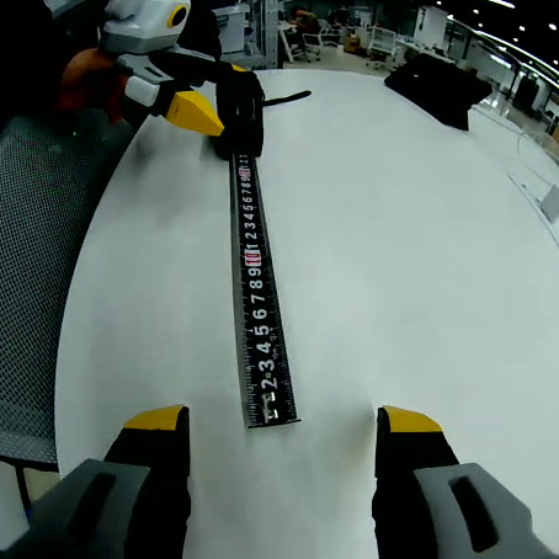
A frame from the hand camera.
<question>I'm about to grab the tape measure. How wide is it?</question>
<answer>approx. 1.0 inches</answer>
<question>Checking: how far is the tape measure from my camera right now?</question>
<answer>approx. 4.9 inches</answer>
